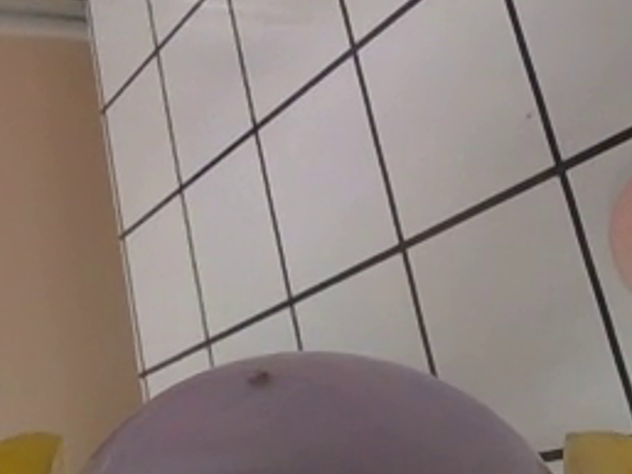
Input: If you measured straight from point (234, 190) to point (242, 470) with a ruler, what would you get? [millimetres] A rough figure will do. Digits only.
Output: 494
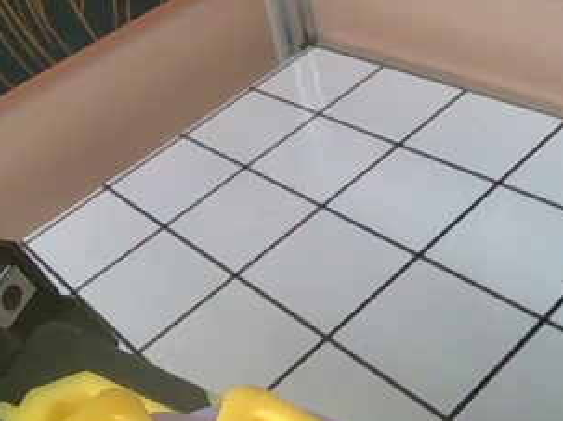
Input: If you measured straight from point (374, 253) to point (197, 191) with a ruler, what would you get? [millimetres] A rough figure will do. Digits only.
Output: 187
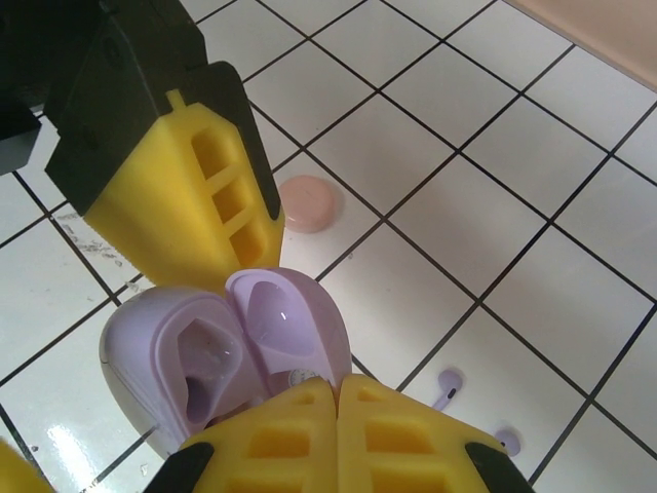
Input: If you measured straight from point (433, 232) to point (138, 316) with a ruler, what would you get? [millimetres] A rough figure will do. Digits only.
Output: 290
